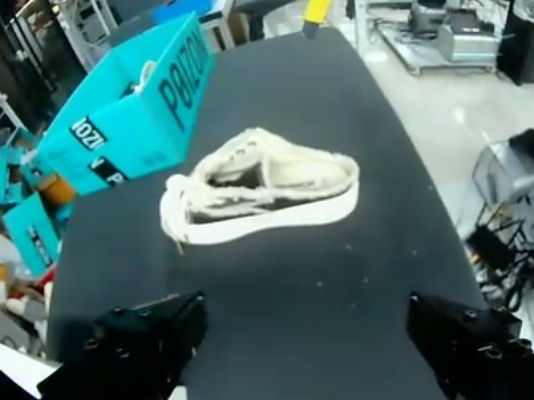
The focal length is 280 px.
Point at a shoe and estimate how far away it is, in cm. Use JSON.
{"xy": [278, 170], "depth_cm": 35.4}
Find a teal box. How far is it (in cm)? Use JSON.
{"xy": [118, 130], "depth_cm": 36.7}
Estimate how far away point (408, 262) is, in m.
0.302
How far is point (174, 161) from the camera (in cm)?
44.7
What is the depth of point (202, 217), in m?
0.328
